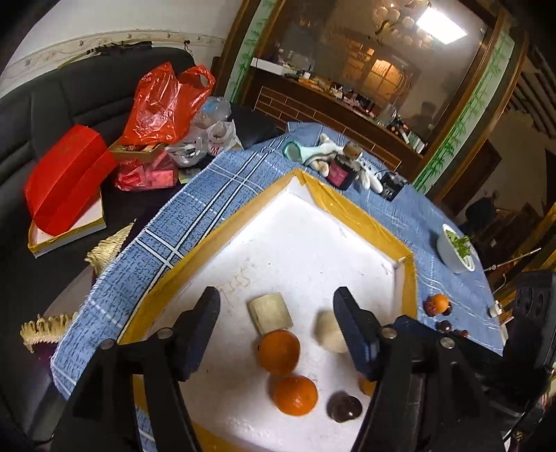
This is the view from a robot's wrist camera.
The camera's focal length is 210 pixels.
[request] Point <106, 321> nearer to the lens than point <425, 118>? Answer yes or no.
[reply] Yes.
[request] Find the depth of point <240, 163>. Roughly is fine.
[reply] 32 cm.
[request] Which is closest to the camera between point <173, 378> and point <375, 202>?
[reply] Point <173, 378>.
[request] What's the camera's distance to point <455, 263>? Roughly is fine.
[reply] 37 cm.
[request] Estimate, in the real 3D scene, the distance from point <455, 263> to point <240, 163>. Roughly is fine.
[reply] 51 cm.
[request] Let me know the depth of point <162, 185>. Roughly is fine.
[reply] 62 cm.
